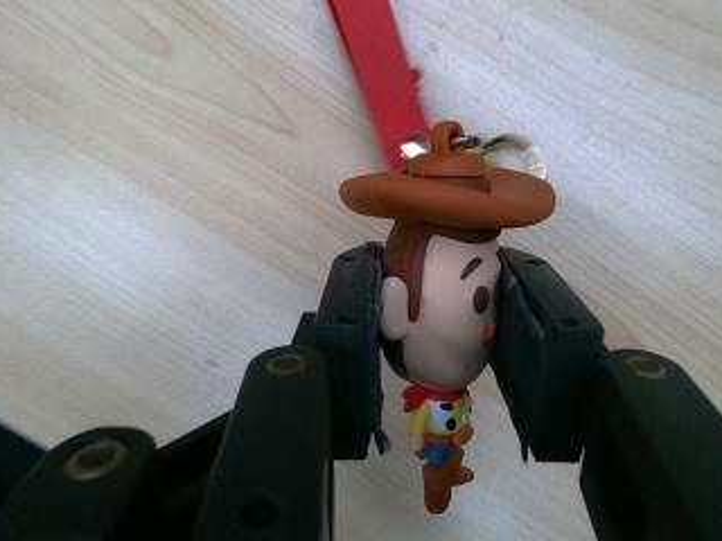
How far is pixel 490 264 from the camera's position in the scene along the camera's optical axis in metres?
0.096

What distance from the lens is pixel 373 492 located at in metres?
0.164

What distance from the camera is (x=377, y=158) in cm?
16.2

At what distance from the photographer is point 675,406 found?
0.062 m

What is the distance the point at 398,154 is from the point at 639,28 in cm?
9.2

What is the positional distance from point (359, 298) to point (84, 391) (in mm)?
129

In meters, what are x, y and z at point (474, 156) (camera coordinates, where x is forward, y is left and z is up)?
(0.094, -0.022, 0.022)

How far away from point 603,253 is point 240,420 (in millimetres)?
137

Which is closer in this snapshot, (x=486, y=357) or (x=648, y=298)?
(x=486, y=357)

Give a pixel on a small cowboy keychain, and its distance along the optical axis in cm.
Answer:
(438, 327), 9.4 cm

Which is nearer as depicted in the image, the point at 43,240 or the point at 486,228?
the point at 486,228

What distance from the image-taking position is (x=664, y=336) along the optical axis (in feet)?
0.516

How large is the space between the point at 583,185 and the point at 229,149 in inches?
4.64

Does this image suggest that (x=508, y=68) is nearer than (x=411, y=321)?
No

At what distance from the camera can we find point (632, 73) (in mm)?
156

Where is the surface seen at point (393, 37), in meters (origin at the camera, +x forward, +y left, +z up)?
(0.152, -0.010, 0.073)

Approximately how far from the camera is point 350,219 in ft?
0.533

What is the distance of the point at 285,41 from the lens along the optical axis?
162mm
